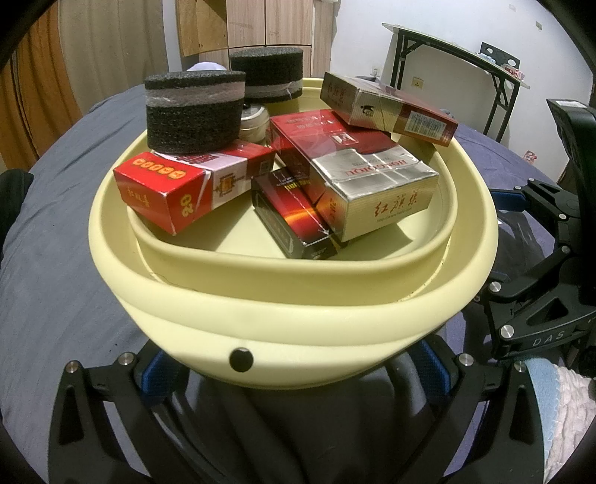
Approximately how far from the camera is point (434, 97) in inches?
52.33

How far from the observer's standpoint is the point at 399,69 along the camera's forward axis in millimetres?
1293

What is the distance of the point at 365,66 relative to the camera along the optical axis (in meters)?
1.392

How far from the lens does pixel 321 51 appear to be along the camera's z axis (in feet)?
4.071
